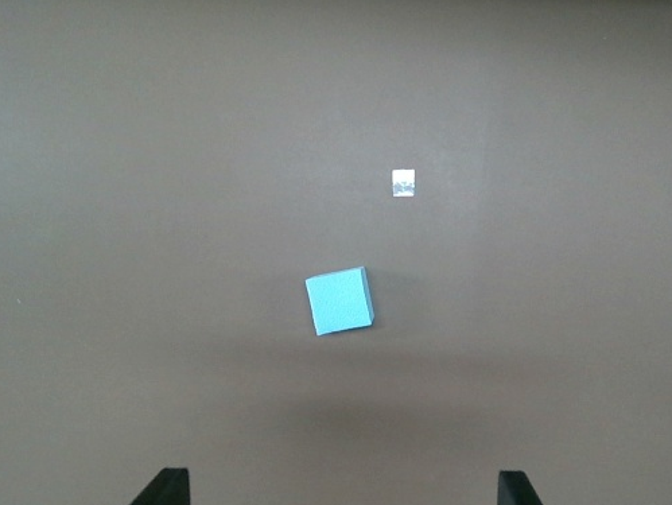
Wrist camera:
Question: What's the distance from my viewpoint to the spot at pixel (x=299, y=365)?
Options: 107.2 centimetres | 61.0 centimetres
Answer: 61.0 centimetres

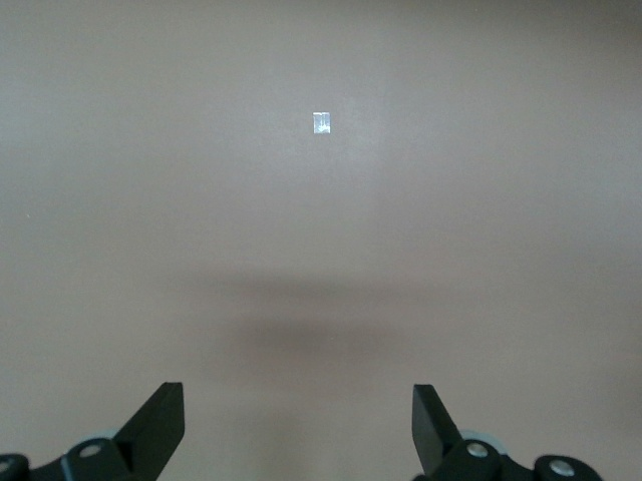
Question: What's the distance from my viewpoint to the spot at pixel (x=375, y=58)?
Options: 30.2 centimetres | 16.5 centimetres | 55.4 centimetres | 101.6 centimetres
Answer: 55.4 centimetres

